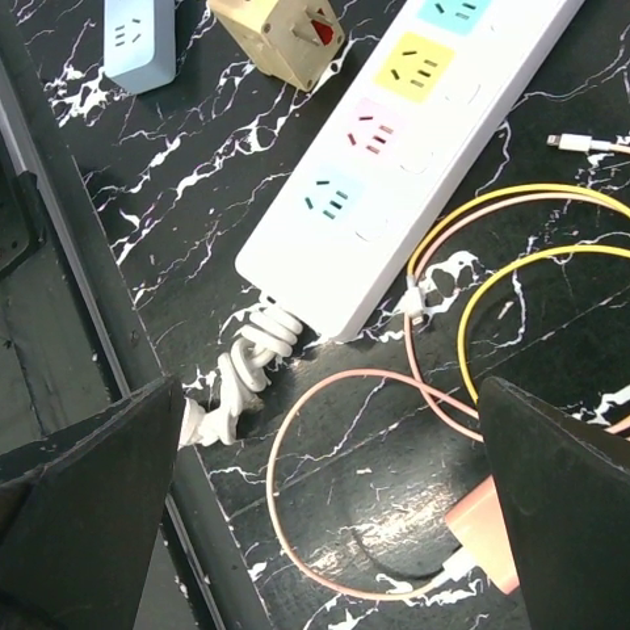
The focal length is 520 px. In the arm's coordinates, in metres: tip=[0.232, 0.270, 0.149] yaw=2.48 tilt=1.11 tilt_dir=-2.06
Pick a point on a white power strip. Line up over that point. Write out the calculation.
White power strip: at (442, 79)
Spot straight below the gripper: (418, 407)
Error right in the image ≈ 0.027 m
Error up in the image ≈ 0.166 m
Image right, in the arm's axes = (cos(yaw), sin(yaw)) = (cos(2.48), sin(2.48)) = (-0.789, 0.614)
Image up, in the arm's axes = (-sin(yaw), cos(yaw)) = (-0.614, -0.789)
Move = error right · image right + error up · image up = 0.027 · (-0.789, 0.614) + 0.166 · (-0.614, -0.789) = (-0.123, -0.114) m
Goal = tip + move = (0.232, 0.270) + (-0.123, -0.114) = (0.109, 0.156) m
Length of the move = √((-0.123)² + (-0.114)²) = 0.168 m
Already lined up (within 0.02 m)? 0.168 ≥ 0.02, so no
